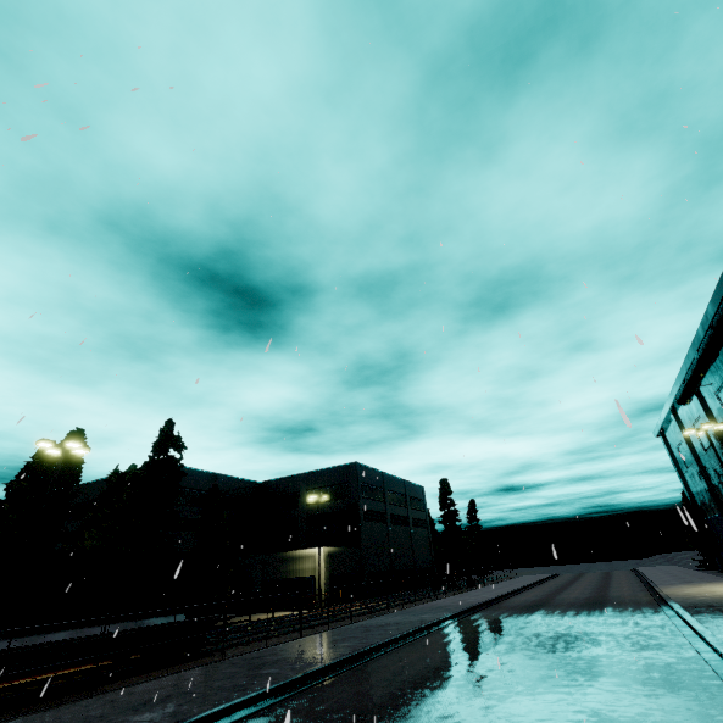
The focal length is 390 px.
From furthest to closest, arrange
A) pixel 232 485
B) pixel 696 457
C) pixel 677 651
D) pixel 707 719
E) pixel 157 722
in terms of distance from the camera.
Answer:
pixel 232 485 → pixel 696 457 → pixel 677 651 → pixel 157 722 → pixel 707 719

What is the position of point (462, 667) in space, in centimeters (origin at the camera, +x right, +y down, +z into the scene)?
(328, 993, 1287)

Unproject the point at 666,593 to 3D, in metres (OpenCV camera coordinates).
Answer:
(19.73, 15.02, 25.43)

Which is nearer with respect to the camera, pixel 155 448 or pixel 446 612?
pixel 446 612

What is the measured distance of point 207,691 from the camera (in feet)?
37.9

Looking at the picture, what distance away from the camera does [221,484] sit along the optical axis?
50.9 m

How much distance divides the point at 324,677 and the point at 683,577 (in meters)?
40.2

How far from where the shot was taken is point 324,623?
24.4m

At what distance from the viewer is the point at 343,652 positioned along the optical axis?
15467 millimetres

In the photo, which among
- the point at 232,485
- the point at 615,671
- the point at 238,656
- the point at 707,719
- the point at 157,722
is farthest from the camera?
the point at 232,485

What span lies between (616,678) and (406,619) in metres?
15.6

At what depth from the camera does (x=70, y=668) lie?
1672 cm

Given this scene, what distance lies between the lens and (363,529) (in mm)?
47849

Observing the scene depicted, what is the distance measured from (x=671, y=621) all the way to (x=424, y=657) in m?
11.7

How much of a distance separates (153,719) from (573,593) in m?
35.5

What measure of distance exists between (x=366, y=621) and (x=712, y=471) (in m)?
35.8

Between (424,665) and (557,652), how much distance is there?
4611 millimetres

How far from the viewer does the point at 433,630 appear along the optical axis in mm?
20336

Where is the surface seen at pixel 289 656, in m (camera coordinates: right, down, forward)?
(-2.83, 11.63, 15.70)

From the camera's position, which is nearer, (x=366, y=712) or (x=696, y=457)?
(x=366, y=712)

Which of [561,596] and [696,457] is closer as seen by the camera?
[561,596]

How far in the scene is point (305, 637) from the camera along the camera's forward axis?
21.1m

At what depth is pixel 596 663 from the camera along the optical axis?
11.9 metres
